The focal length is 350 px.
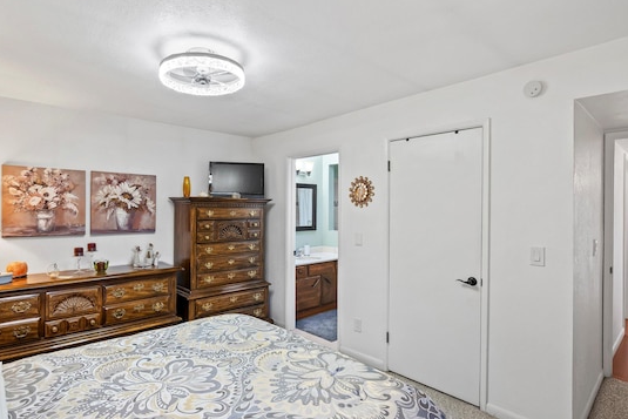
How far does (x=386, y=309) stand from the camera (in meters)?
3.15

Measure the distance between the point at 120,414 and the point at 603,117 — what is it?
3.35 meters

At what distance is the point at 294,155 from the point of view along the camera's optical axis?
4.06m

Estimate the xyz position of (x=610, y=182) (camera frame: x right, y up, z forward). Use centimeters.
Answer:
(244, 22, 305)

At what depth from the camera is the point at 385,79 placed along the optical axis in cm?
259

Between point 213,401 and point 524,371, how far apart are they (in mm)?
2082

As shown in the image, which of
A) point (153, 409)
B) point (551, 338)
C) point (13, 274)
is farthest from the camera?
point (13, 274)

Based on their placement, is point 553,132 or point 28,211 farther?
point 28,211

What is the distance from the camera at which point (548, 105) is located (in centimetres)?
229

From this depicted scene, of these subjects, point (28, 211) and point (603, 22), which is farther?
point (28, 211)

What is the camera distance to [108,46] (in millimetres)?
1972

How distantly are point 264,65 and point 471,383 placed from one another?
2694mm

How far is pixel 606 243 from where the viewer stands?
308 centimetres

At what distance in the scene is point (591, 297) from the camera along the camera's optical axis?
2653 millimetres

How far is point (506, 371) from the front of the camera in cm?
243

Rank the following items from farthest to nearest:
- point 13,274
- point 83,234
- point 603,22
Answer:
point 83,234
point 13,274
point 603,22

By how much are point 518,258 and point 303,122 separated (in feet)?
7.84

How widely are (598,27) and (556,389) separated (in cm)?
207

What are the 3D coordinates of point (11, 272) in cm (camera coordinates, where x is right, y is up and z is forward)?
(-246, -52, 270)

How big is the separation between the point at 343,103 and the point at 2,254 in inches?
126

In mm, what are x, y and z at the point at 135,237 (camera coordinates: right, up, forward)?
(-1882, -297, 3587)

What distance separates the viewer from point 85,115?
128 inches

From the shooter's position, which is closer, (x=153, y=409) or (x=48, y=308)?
(x=153, y=409)
